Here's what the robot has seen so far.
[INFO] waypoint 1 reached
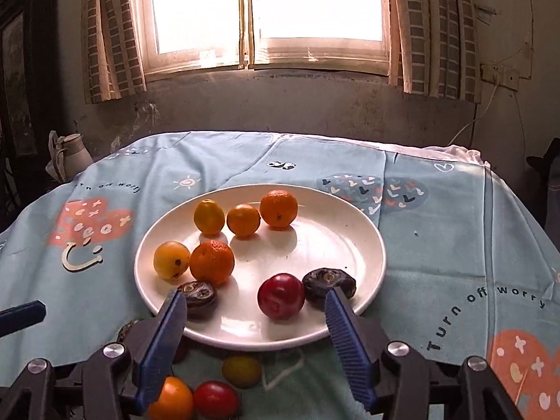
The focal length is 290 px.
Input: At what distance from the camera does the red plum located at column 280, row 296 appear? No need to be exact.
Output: The red plum located at column 280, row 296 sits about 22cm away.
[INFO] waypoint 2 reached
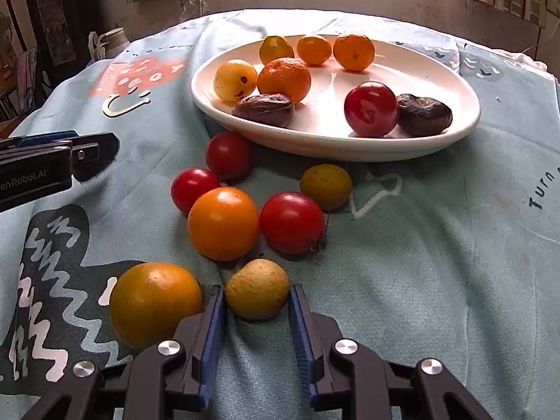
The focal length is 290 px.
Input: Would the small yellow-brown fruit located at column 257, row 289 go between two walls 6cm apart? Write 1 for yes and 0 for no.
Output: 1
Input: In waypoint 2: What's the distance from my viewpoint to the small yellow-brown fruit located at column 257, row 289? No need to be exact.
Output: Close to 11cm.
